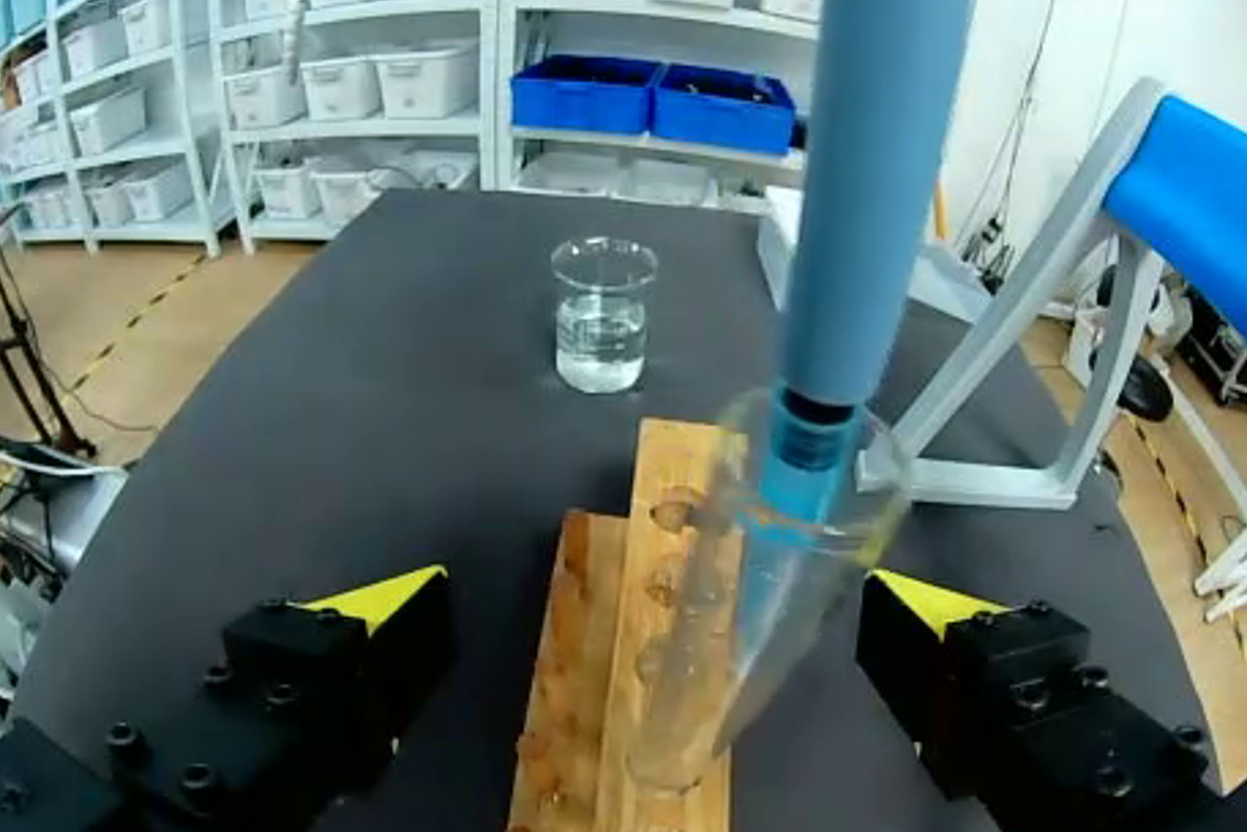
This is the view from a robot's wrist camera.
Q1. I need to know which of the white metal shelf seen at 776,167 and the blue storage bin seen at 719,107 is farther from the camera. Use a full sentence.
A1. Between the white metal shelf seen at 776,167 and the blue storage bin seen at 719,107, the greater distance from the camera belongs to the white metal shelf.

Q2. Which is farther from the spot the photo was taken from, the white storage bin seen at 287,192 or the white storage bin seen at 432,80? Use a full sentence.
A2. Of the white storage bin seen at 287,192 and the white storage bin seen at 432,80, the one farther from the camera is the white storage bin seen at 287,192.

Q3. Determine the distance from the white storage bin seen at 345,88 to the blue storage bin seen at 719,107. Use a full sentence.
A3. Taking depth into account, the white storage bin seen at 345,88 and the blue storage bin seen at 719,107 are 1245 mm apart.

